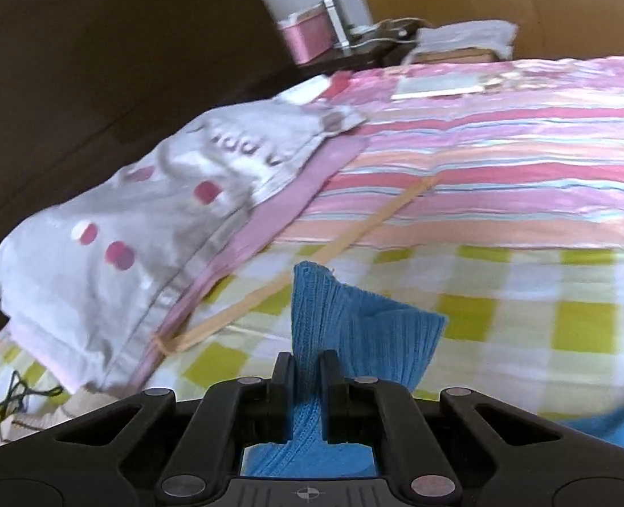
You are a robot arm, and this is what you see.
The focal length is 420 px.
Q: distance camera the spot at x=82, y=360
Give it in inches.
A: Estimated at 16.4 in.
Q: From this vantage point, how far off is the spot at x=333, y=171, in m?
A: Looks like 0.703 m.
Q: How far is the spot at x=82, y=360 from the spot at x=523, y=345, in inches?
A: Looks like 17.4 in.
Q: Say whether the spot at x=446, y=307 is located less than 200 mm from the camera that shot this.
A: No
